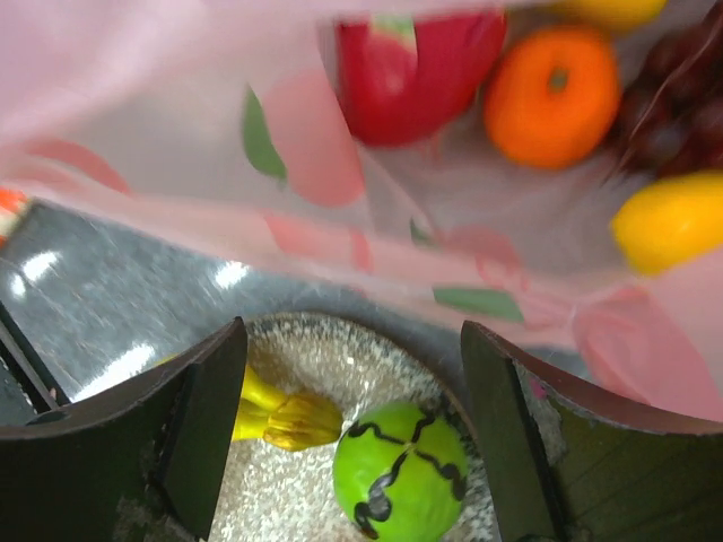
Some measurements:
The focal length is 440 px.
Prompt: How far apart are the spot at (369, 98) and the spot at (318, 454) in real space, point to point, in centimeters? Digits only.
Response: 25.0

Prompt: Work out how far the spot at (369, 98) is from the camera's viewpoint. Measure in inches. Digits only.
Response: 9.2

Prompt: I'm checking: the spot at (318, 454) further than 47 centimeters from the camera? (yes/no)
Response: no

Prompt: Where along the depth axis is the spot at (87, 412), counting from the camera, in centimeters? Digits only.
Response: 7.7

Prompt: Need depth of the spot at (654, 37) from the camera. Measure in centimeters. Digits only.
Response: 25.5

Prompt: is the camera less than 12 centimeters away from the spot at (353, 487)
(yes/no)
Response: no

